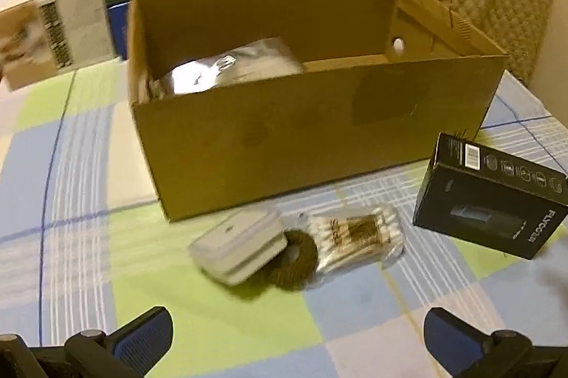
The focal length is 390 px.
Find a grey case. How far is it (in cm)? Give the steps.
Location: (239, 245)
Edge pixels: (203, 272), (281, 216)
Size in pixels = √((281 − 203)² + (272 − 216)²) = 96 px
True size ≈ 6.9 cm
Depth = focal length × true size / size in pixels = 390 × 6.9 / 96 = 28.0 cm
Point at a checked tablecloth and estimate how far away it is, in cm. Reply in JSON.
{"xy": [67, 210], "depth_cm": 33.1}
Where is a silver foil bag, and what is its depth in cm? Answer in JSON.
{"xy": [227, 64], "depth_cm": 38.9}
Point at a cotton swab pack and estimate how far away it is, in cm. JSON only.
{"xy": [356, 235], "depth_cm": 30.9}
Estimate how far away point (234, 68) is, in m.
0.390
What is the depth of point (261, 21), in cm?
42.0
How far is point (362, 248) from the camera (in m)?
0.305
